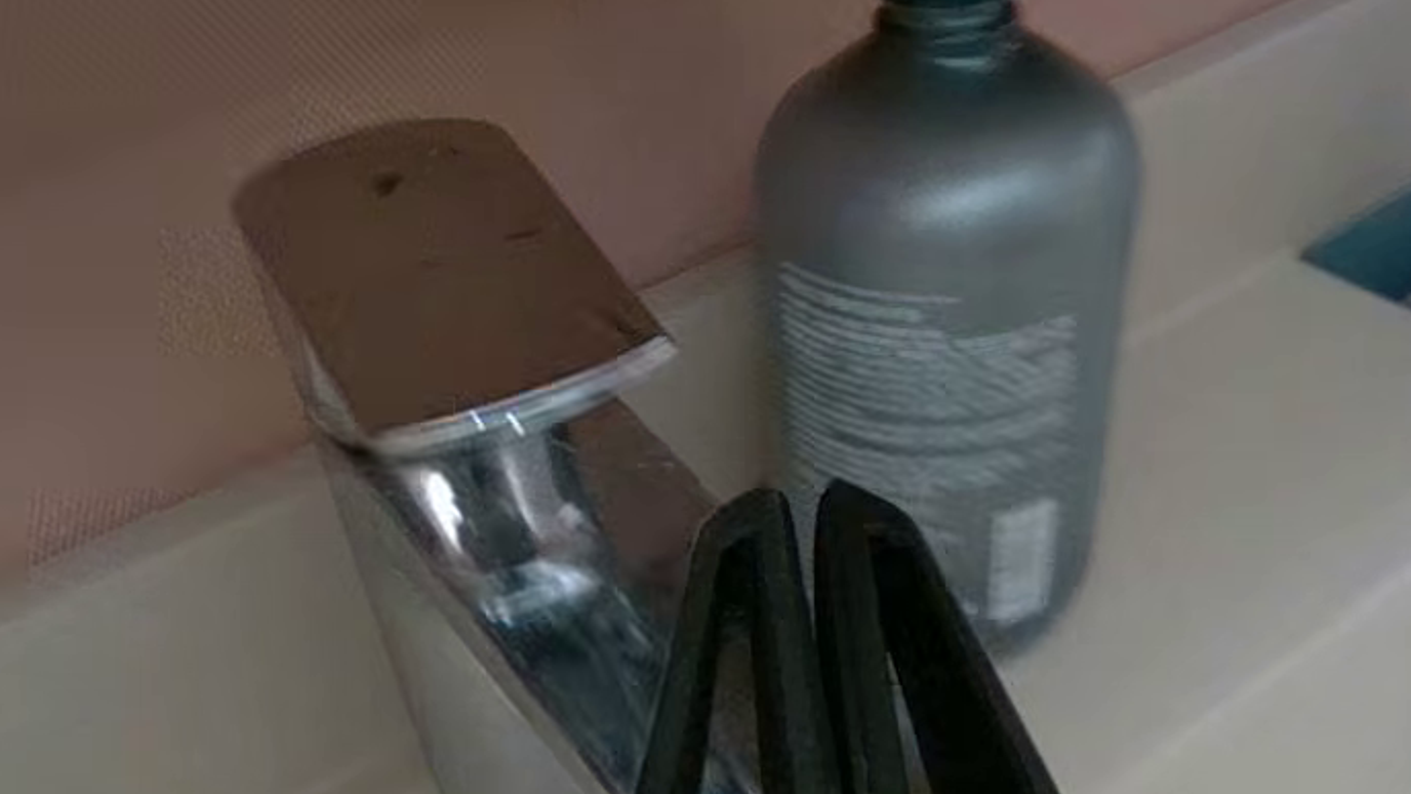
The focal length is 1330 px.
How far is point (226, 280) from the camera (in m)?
0.268
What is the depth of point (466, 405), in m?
0.157
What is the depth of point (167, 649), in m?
0.294
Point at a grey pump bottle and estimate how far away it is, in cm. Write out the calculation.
Position in the image: (946, 304)
Opposite edges: (757, 207), (1131, 258)
Apparent size = sqrt((1131 - 757)^2 + (258 - 207)^2) = 377 px
True size: about 7.3 cm
Distance from the camera = focal length * true size / apparent size = 1330 * 7.3 / 377 = 25.8 cm
